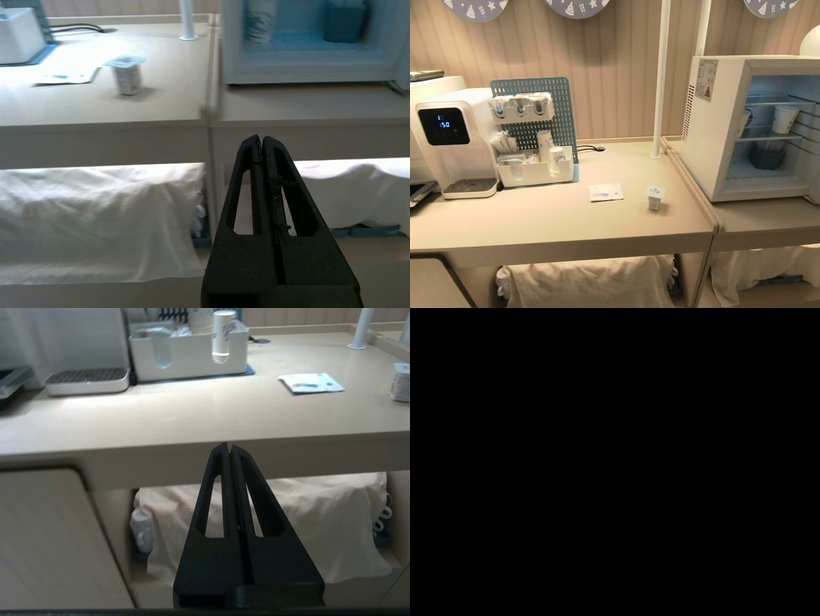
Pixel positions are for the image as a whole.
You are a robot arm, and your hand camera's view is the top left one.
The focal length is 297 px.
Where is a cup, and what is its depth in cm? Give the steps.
Location: (127, 74)
Opposite edges: (120, 93), (125, 55)
Apparent size = sqrt((125 - 120)**2 + (93 - 55)**2) = 38 px
True size ~ 7.5 cm
Distance = focal length * true size / apparent size = 297 * 7.5 / 38 = 58.6 cm
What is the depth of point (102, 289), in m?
0.86
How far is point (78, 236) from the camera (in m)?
0.84
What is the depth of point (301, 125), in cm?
53.8
